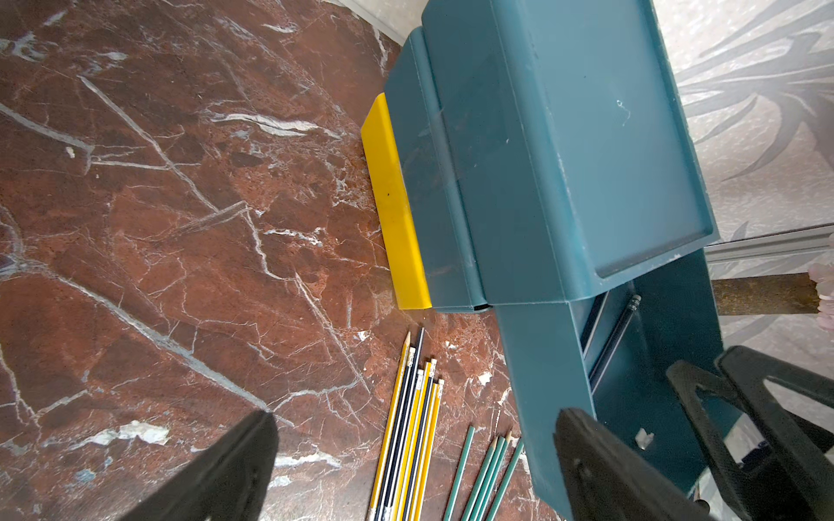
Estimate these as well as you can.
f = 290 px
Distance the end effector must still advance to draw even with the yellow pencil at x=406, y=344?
19.3 centimetres
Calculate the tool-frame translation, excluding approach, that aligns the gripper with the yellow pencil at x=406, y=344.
1.0 centimetres left and 14.3 centimetres down
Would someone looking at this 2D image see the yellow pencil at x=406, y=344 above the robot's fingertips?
yes
